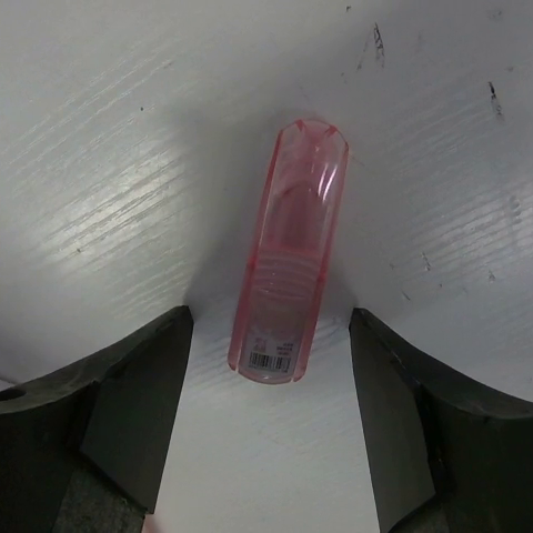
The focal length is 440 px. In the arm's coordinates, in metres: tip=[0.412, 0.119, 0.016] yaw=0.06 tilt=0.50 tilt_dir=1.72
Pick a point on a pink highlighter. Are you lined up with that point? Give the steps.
Pink highlighter: at (288, 265)
Going straight down, the gripper lands at: (269, 319)
Gap right in the image ≈ 0.007 m
Gap up in the image ≈ 0.024 m
Image right, in the arm's axes = (cos(yaw), sin(yaw)) = (cos(0.06), sin(0.06)) = (0.998, 0.060)
Image up, in the arm's axes = (-sin(yaw), cos(yaw)) = (-0.060, 0.998)
Move = gap right · image right + gap up · image up = 0.007 · (0.998, 0.060) + 0.024 · (-0.060, 0.998) = (0.006, 0.024) m
Target = tip + move = (0.412, 0.119) + (0.006, 0.024) = (0.418, 0.143) m
Distance to move = √(0.006² + 0.024²) = 0.025 m
Lined up (within 0.02 m)? 0.025 ≥ 0.02, so no
